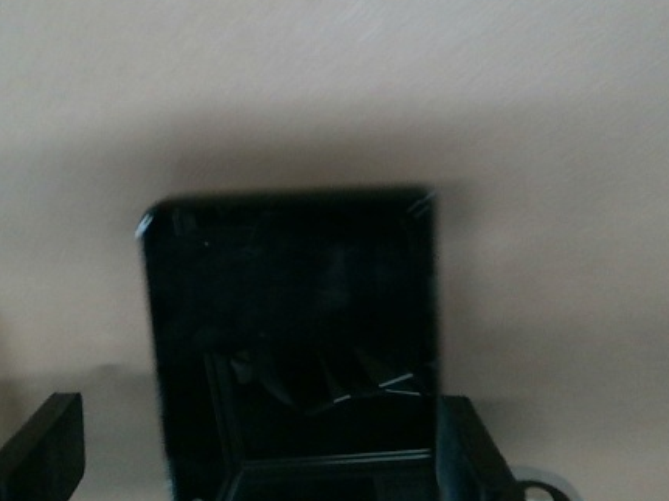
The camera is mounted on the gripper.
How far are the tips of the gripper jaws from the black phone?
Answer:
3.5 cm.
